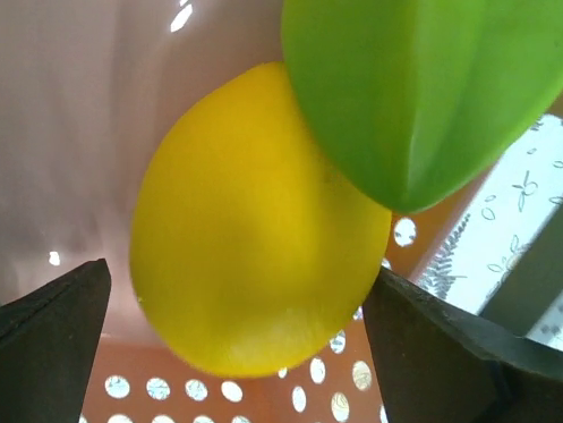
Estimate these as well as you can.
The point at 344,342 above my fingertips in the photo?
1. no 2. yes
1.
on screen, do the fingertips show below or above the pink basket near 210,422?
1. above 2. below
1.
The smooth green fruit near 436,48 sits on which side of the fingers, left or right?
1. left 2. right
2.
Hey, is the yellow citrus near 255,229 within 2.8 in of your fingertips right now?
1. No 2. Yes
2.
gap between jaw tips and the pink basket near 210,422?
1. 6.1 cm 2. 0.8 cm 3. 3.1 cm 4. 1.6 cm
1.
